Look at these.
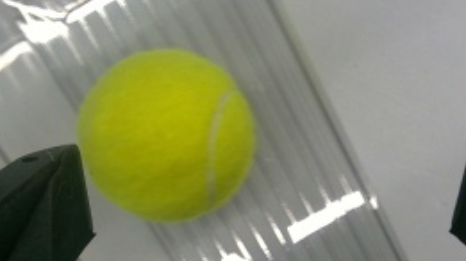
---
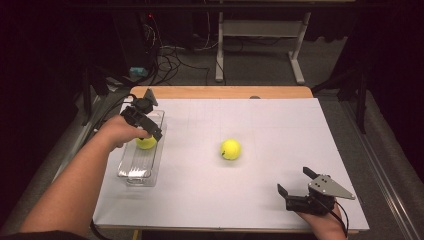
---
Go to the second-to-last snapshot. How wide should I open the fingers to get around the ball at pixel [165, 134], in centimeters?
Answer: 6.8 centimetres.
